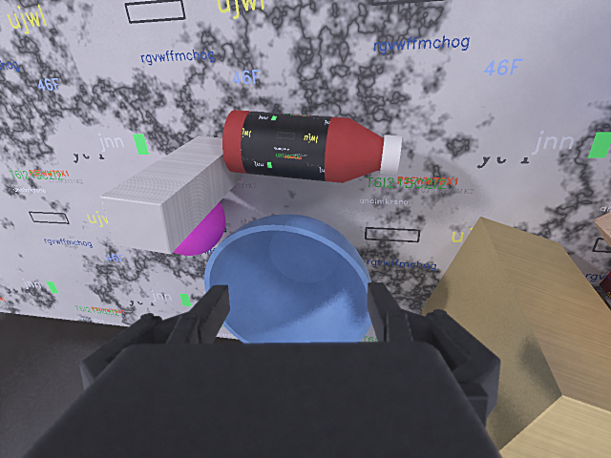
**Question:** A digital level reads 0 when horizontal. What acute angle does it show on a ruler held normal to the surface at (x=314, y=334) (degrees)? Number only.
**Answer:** 19

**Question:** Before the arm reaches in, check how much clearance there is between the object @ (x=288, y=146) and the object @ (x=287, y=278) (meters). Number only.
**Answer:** 0.03

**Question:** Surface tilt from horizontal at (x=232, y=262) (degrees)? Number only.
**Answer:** 66

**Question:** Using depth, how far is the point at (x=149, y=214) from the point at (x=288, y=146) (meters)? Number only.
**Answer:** 0.11

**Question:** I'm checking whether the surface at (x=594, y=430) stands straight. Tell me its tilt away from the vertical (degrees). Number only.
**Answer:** 90

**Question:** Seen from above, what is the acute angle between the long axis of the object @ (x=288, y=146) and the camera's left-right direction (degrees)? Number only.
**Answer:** 1

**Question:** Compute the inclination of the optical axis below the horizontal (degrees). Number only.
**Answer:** 58

